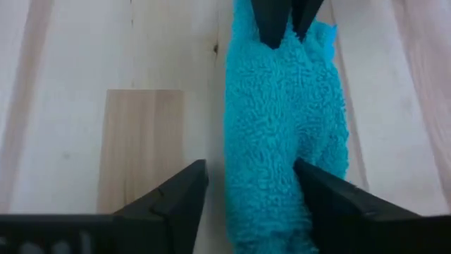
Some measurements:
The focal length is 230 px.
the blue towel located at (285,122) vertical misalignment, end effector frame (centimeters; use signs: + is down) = -2.4
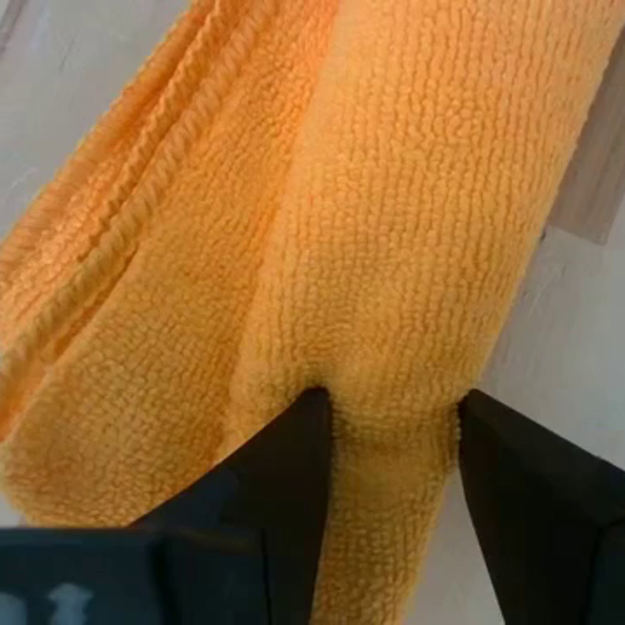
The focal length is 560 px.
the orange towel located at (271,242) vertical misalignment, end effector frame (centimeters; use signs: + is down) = -3.3
